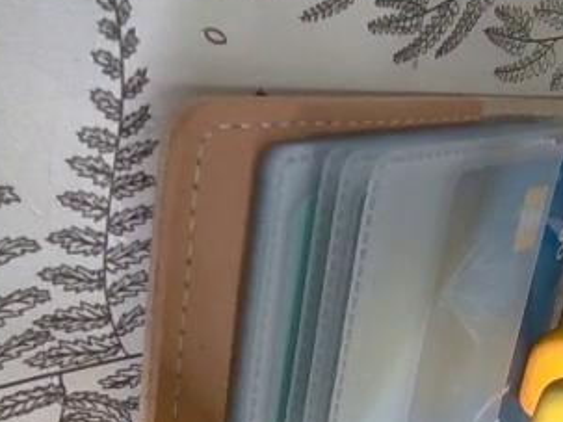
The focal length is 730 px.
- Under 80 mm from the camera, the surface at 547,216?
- No.
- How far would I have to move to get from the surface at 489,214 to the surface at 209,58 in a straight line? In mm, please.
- 61 mm.
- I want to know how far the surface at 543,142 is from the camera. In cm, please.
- 12.9 cm.
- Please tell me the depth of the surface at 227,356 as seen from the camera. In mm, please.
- 91 mm.
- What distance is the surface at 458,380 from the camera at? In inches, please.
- 5.1 in.
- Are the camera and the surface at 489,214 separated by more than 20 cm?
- No.
